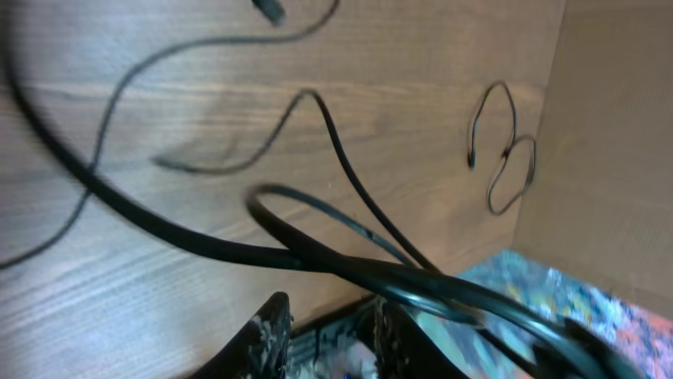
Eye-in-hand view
Q: Estimate how far from the lens pixel <446, 242> is. Round it.
A: 73 centimetres.
Q: Compared with pixel <629, 102>, is pixel <101, 153> closer to the camera?
A: yes
Q: From the camera's viewpoint, is pixel <32, 352> closer in than pixel <554, 178>?
A: yes
Q: Pixel <446, 242> is how far from pixel <510, 81>? Round it.
A: Roughly 36 centimetres in a straight line.
Q: Give me the depth of pixel <96, 339>. Round it.
A: Looks like 36 centimetres.
Q: How long would a straight line from pixel <629, 102> to pixel <101, 153> be? Round it.
A: Somewhere around 91 centimetres.
